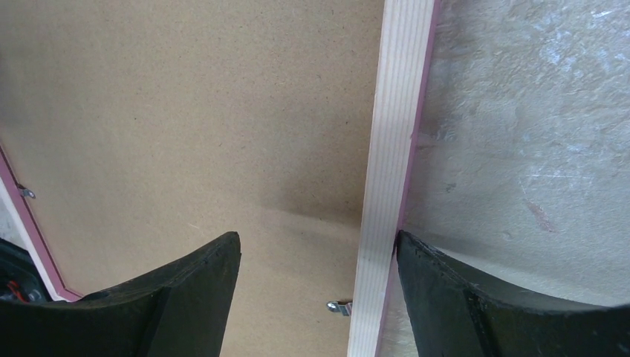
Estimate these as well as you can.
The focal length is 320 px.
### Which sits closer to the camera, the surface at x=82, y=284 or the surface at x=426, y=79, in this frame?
Looking at the surface at x=82, y=284 and the surface at x=426, y=79, what sits nearer the lens is the surface at x=426, y=79.

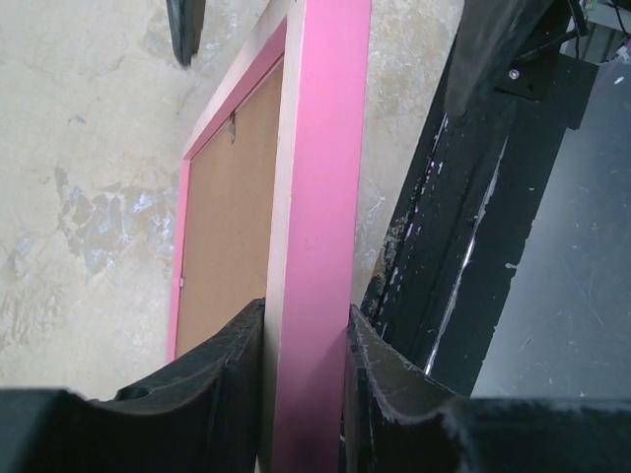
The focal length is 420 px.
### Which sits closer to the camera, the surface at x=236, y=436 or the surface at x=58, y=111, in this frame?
Looking at the surface at x=236, y=436 and the surface at x=58, y=111, what sits nearer the lens is the surface at x=236, y=436.

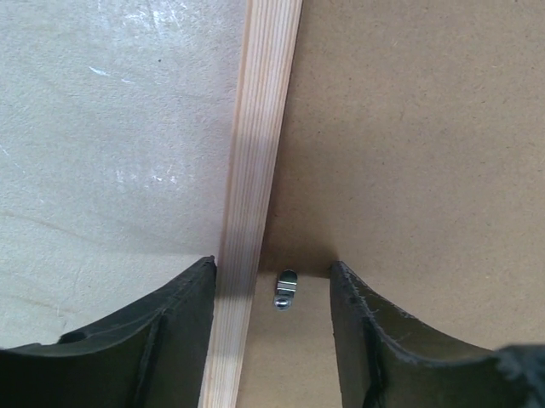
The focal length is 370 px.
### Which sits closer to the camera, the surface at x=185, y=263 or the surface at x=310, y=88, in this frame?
Looking at the surface at x=185, y=263 and the surface at x=310, y=88, what sits nearer the lens is the surface at x=310, y=88.

